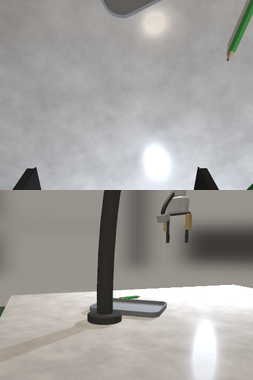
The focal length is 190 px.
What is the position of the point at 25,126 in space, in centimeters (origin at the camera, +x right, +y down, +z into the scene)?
(-17.2, 5.4, 31.5)

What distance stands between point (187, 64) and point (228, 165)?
212mm

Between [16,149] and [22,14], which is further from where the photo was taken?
[16,149]

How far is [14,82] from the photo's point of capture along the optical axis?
0.286 m

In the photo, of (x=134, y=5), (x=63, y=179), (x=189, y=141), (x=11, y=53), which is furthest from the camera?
(x=63, y=179)

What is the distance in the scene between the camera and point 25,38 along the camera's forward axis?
262 mm

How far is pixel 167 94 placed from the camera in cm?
29.1

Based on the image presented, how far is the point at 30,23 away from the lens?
0.254m

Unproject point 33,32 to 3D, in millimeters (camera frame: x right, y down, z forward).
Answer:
(-129, -88, 258)

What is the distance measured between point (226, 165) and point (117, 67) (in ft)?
0.885

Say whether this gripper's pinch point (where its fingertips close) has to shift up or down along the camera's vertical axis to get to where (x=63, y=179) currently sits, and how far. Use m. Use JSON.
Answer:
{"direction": "down", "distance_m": 0.124}

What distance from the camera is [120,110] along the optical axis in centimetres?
30.2

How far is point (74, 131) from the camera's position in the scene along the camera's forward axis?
1.041 feet

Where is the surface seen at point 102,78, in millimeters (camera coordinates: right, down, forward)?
(-37, -24, 283)

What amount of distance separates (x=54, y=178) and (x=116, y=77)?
0.772 feet

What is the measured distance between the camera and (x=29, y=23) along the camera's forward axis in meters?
0.255

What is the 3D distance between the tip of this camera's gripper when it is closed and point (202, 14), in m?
0.244

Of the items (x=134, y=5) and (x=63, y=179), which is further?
(x=63, y=179)

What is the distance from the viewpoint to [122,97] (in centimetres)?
29.4

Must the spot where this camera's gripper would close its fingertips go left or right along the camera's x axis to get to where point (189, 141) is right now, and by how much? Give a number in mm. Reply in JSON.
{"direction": "right", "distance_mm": 114}

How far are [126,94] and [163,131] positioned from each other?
93mm

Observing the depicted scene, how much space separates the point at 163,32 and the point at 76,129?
8.18 inches

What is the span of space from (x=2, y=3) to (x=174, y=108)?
288 millimetres

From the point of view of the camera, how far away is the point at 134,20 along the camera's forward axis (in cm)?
25.2

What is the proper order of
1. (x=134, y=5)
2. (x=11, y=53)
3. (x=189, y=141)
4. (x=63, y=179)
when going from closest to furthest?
(x=134, y=5) → (x=11, y=53) → (x=189, y=141) → (x=63, y=179)

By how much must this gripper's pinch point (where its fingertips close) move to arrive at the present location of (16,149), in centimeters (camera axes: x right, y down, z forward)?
(-19.4, 5.9, 24.8)
